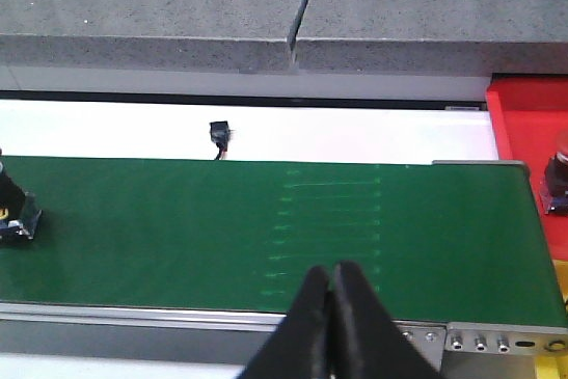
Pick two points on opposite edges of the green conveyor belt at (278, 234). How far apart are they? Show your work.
Physical span ~ 38.1 cm
Edge pixels: (41, 224), (546, 246)
Apparent span = sqrt((546 - 41)**2 + (246 - 224)**2) = 505 px
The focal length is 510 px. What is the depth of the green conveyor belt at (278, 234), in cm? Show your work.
Distance = focal length * physical span / apparent span = 510 * 38.1 / 505 = 38.5 cm
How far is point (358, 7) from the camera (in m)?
0.597
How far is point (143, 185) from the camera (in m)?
0.429
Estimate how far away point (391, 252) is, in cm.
36.5
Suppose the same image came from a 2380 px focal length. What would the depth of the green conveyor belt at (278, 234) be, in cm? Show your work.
Distance = focal length * physical span / apparent span = 2380 * 38.1 / 505 = 179.6 cm
